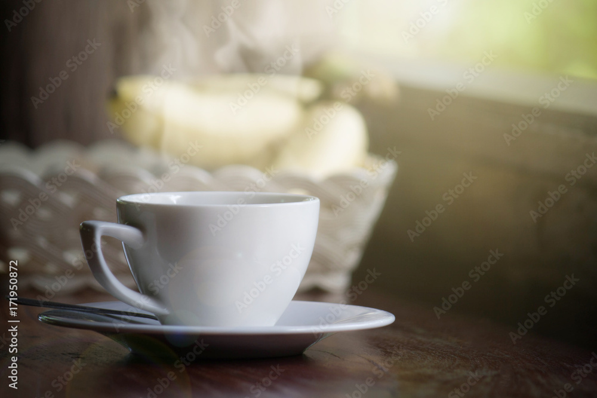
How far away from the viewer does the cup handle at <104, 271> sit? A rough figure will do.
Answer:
about 342 mm
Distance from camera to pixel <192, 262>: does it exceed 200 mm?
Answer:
yes
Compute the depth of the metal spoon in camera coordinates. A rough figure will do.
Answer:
about 362 mm
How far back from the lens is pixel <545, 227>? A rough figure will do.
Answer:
about 528 mm
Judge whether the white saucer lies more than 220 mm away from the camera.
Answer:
yes
